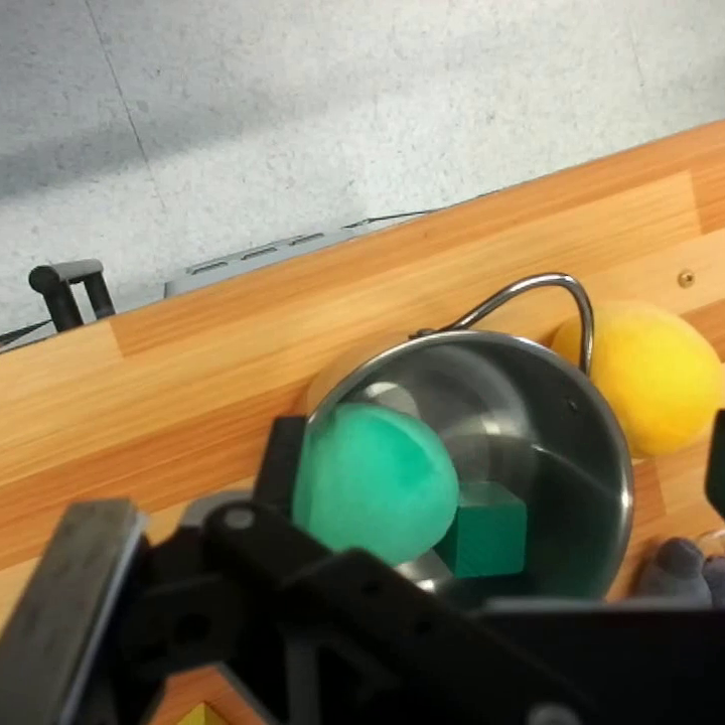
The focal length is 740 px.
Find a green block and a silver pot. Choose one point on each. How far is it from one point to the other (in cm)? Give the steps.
Green block: pixel (480, 550), depth ≈ 28.5 cm
Silver pot: pixel (516, 411), depth ≈ 28.5 cm
Gap in the image plane ≈ 5.5 cm
Depth gap = 28.5 − 28.5 = 0.0 cm
Straight-line distance = √(gap in the image plane² + depth gap²) = √(5.5² + 0.0²) = 5.5 cm
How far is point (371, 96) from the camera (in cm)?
83.1
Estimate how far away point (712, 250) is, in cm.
32.8
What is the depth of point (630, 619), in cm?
9.8
